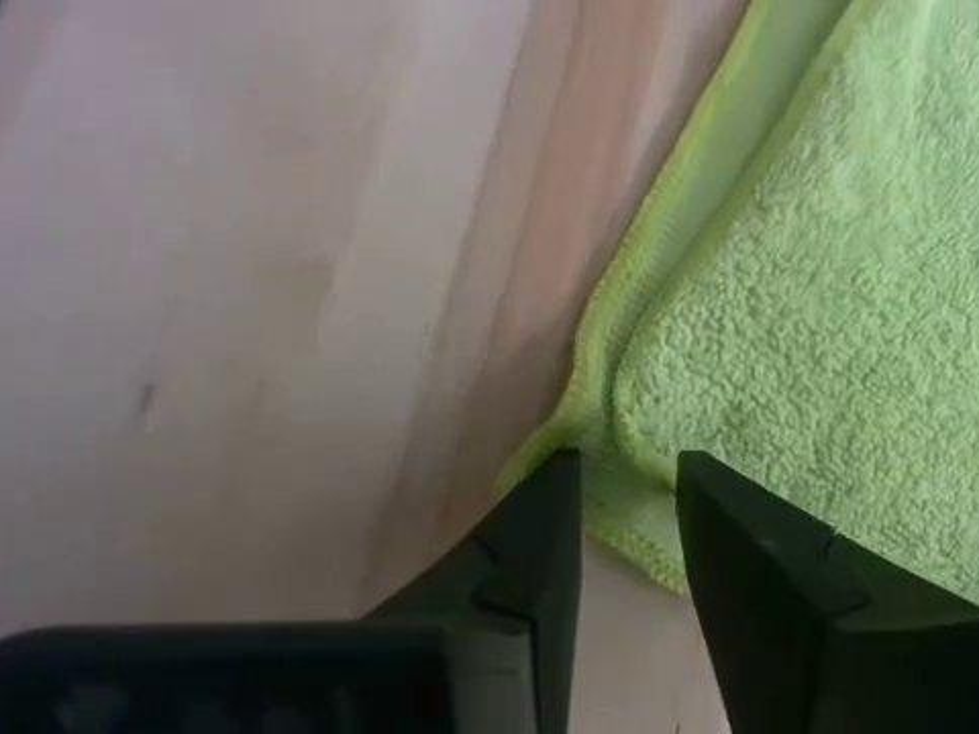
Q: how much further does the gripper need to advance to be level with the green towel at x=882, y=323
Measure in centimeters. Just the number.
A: 3.3
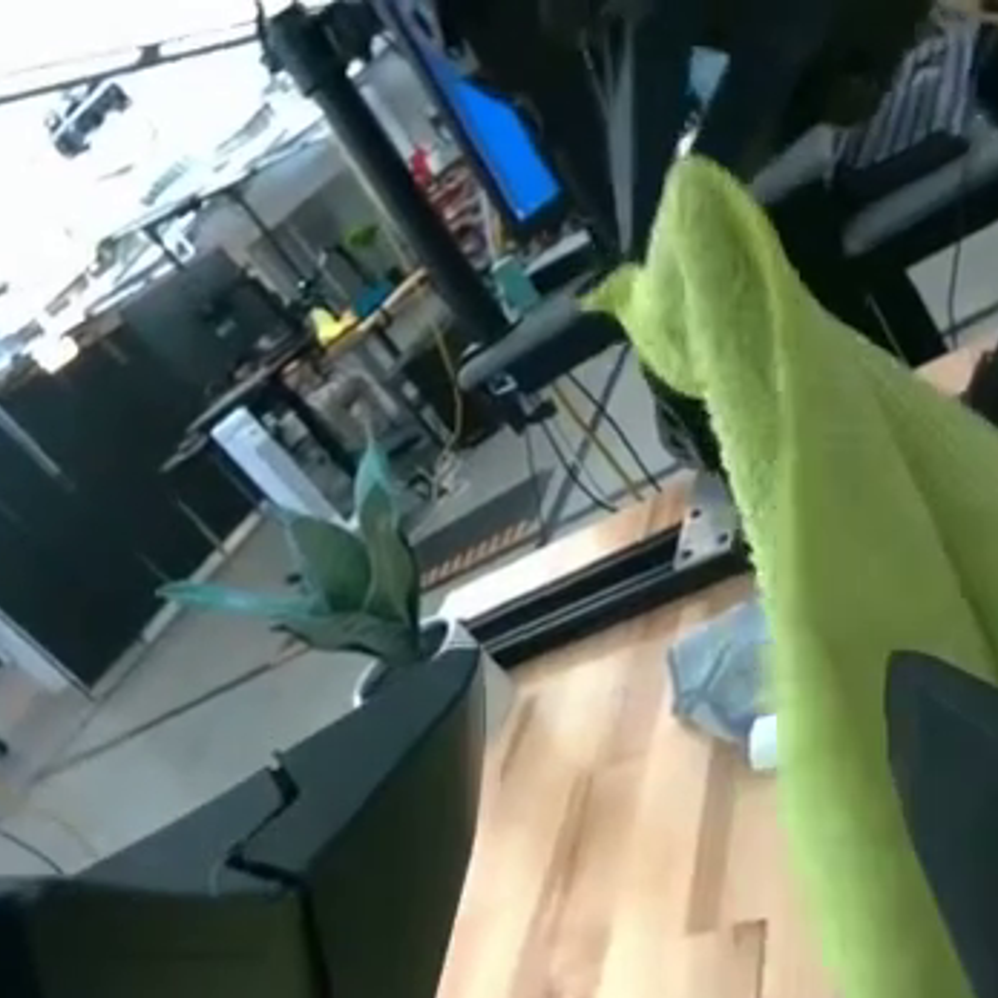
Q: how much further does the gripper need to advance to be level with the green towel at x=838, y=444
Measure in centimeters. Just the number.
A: 3.6
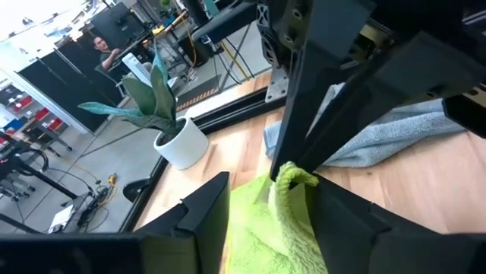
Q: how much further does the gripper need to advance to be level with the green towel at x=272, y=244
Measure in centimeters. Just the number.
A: 13.0
